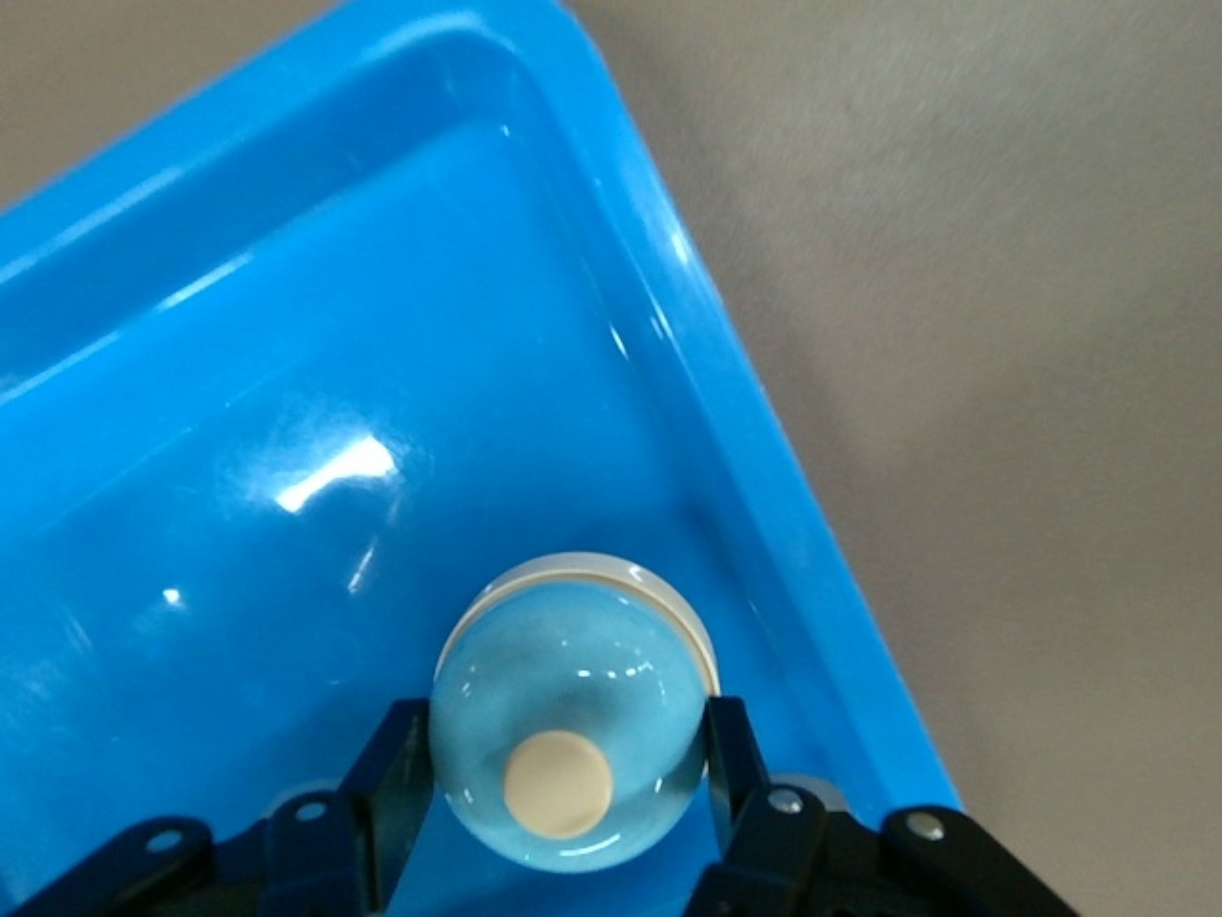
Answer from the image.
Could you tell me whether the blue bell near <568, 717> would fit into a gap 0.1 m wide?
yes

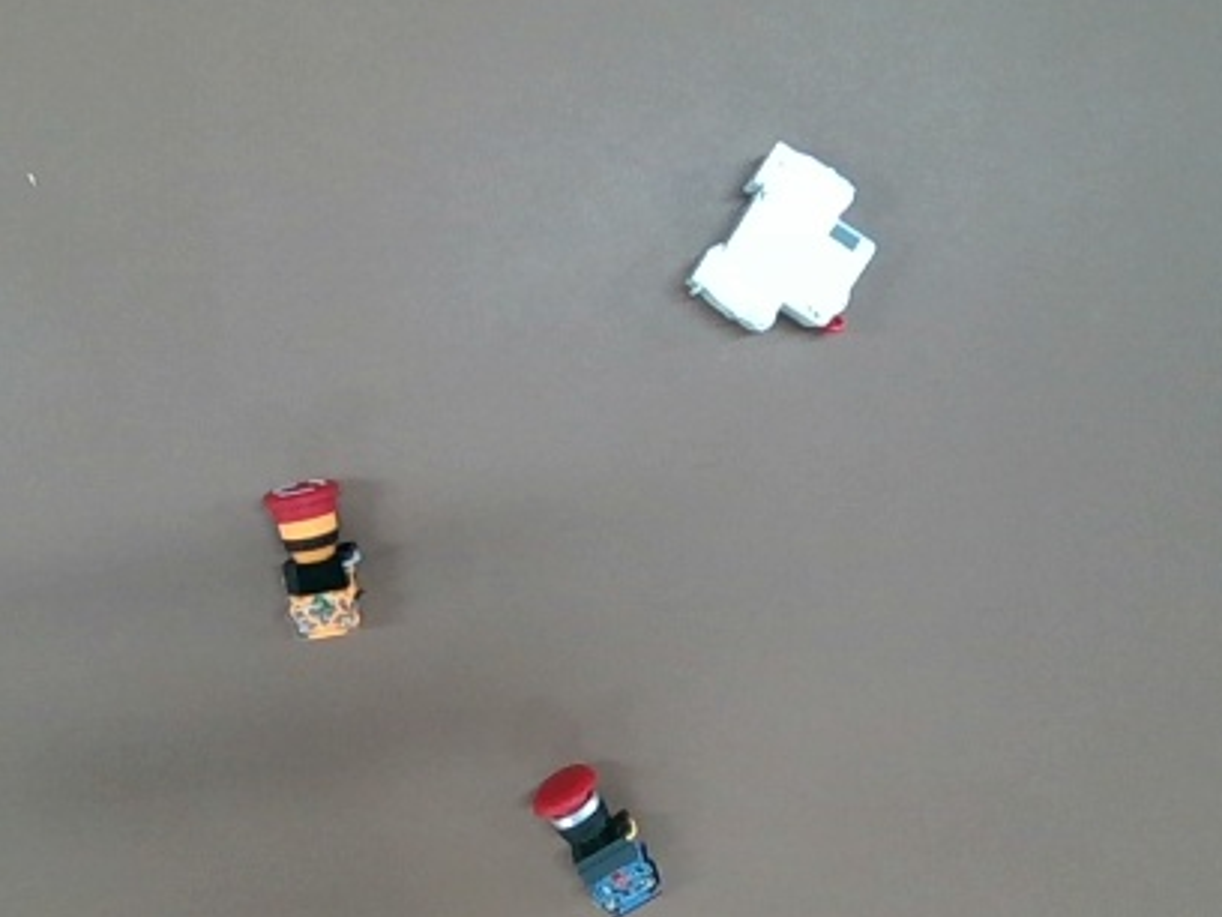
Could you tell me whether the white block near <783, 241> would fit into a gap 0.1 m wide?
yes

